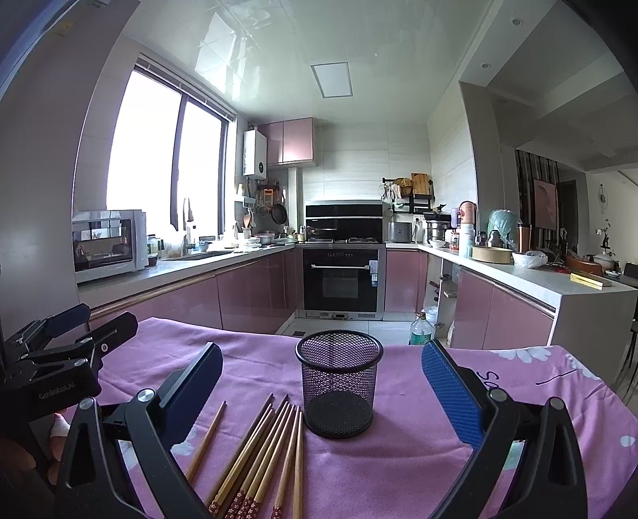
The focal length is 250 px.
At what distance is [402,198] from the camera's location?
8.665ft

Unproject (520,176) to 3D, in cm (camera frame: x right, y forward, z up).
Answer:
(268.6, 225.5, 133.5)

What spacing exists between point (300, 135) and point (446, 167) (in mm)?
1667

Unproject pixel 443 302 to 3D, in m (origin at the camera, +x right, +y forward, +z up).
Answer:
(0.902, 1.623, -0.195)

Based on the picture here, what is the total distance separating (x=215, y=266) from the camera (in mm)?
1113

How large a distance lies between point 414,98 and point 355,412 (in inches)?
103.96

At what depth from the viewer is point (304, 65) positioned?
142.5 centimetres

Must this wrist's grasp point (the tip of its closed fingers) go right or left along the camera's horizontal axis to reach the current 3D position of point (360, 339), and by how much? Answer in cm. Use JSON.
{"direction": "right", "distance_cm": 4.4}

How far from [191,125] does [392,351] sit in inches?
90.46

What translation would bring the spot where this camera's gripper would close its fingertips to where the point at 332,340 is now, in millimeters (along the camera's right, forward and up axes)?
(13, 145, -38)

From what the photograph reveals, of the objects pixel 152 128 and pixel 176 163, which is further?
pixel 176 163

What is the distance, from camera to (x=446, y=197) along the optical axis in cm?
214.2

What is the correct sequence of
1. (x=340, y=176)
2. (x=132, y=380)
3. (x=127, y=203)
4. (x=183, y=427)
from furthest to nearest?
1. (x=340, y=176)
2. (x=127, y=203)
3. (x=132, y=380)
4. (x=183, y=427)

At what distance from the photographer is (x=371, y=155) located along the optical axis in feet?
8.727

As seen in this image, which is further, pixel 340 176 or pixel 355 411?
pixel 340 176

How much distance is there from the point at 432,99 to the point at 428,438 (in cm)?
269.4

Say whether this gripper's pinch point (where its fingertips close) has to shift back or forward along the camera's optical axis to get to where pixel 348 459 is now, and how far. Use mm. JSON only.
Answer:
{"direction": "forward", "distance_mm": 59}

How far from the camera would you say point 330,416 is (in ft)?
0.717

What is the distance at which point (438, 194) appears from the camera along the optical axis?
2.391 metres

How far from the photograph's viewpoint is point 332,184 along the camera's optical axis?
110.89 inches

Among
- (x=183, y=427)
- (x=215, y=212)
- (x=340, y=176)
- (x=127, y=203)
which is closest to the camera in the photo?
(x=183, y=427)

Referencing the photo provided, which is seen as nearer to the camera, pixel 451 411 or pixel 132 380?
pixel 451 411

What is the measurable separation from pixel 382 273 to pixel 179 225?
188.1cm

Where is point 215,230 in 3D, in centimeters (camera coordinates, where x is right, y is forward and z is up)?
(-105.9, 227.8, 45.4)

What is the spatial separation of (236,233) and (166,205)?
82.8 centimetres

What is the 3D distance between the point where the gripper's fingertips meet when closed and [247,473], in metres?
0.166

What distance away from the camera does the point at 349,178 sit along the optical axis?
2767 millimetres
